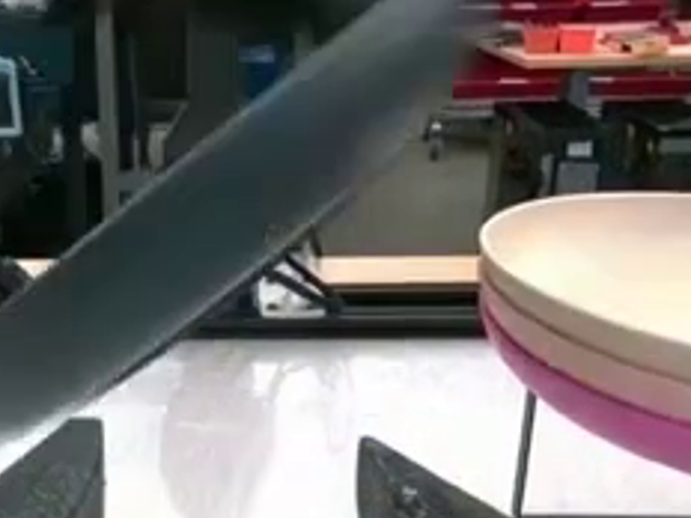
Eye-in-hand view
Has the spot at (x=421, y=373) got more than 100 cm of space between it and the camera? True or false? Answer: False
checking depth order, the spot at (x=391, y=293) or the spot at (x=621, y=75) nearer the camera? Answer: The spot at (x=391, y=293)
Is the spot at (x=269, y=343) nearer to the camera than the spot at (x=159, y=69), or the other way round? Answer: The spot at (x=269, y=343)
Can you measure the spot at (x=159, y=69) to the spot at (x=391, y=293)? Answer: 237 cm
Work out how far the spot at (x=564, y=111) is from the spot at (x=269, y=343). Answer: 261 cm
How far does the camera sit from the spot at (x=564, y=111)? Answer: 319 cm
